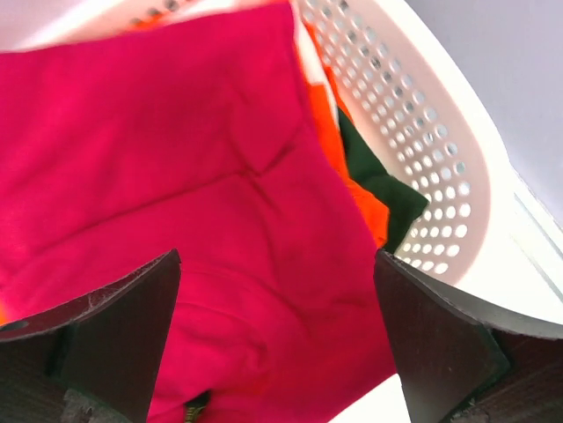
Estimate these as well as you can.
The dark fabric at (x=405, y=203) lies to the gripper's right.
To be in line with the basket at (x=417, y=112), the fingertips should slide 8 cm right.
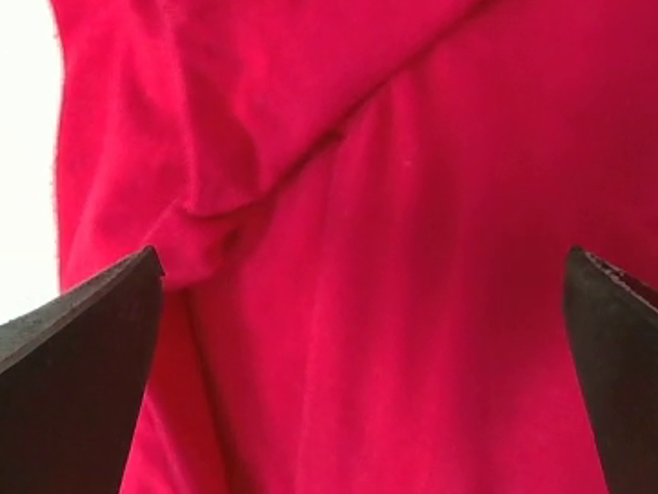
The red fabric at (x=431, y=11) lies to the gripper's right.
